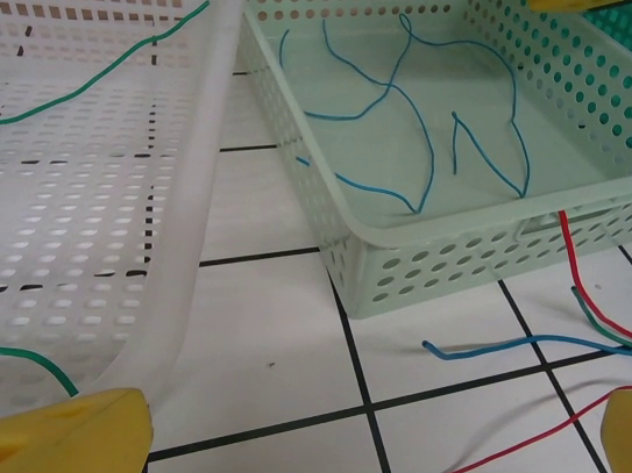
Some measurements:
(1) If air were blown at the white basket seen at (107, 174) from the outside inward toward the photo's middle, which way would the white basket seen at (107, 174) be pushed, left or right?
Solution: right
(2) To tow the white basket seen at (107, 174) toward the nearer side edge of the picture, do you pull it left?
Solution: yes
